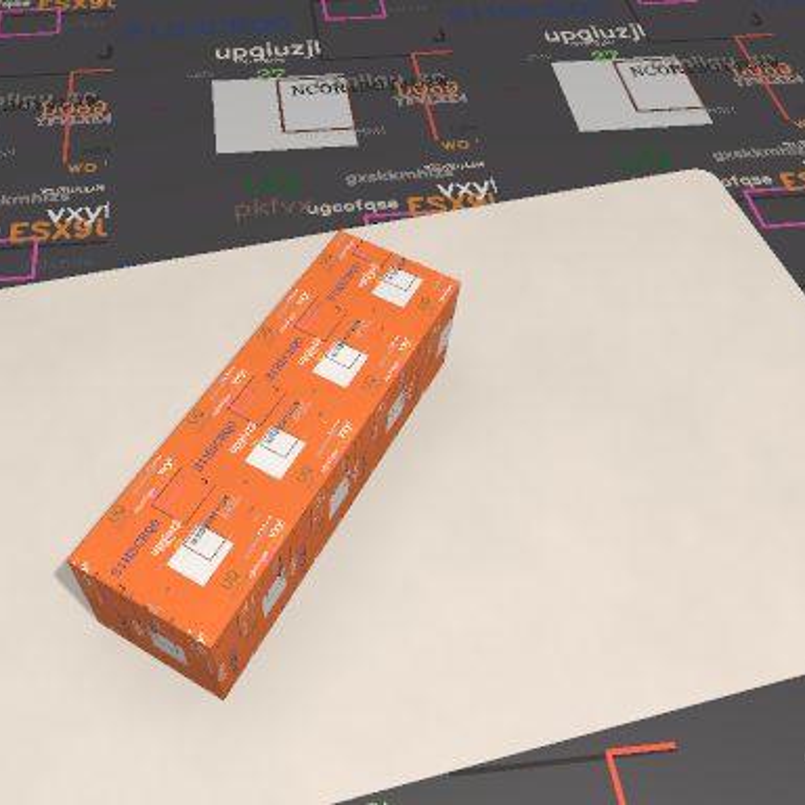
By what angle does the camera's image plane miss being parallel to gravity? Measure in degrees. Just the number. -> 55
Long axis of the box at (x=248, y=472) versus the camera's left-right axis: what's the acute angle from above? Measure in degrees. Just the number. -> 62
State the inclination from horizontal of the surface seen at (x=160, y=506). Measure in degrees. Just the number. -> 0
